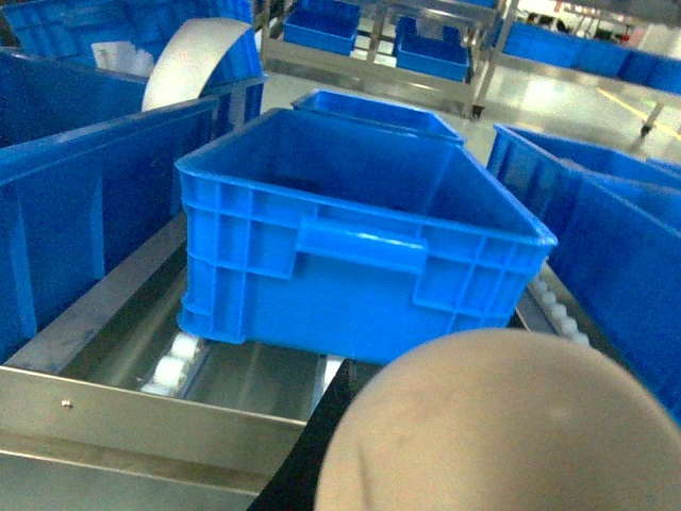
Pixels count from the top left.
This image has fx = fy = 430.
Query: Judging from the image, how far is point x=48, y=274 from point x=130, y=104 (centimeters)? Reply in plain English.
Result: The vector from point x=48, y=274 to point x=130, y=104 has a length of 42.4 cm.
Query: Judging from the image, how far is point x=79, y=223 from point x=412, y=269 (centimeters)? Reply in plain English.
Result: The vector from point x=79, y=223 to point x=412, y=269 has a length of 29.5 cm.
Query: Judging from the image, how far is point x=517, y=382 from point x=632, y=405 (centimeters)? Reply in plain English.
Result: The vector from point x=517, y=382 to point x=632, y=405 has a length of 1.9 cm.
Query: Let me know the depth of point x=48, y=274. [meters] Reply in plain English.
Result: From the viewpoint of this photo, point x=48, y=274 is 0.350 m away.
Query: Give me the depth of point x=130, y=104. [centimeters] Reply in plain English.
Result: The depth of point x=130, y=104 is 66.8 cm.
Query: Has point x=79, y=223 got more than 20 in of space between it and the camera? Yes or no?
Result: no
